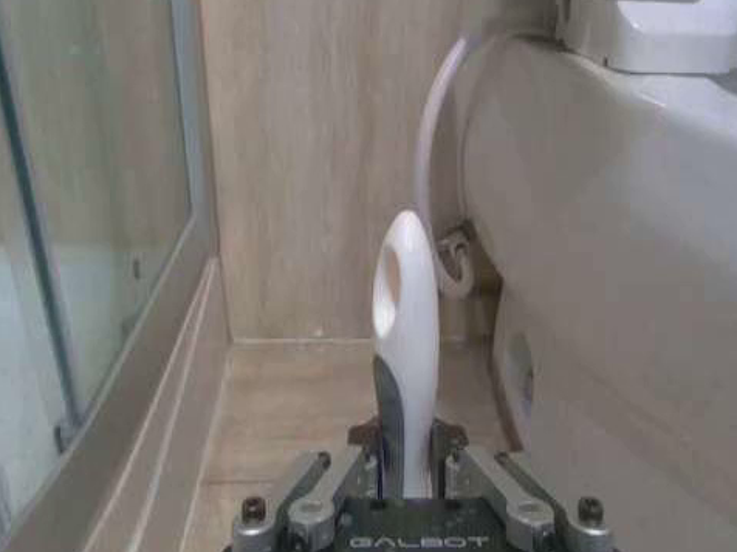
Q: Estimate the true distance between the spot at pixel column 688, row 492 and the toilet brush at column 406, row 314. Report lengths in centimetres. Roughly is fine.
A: 33 centimetres.
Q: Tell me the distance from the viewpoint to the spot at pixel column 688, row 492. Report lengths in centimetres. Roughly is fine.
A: 38 centimetres.
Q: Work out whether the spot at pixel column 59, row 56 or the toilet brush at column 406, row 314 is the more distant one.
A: The spot at pixel column 59, row 56.
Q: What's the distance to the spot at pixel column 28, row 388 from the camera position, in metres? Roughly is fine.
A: 0.38 metres.
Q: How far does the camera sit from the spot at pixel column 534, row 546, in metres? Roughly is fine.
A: 0.12 metres.
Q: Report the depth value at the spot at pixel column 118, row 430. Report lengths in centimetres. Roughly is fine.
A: 51 centimetres.
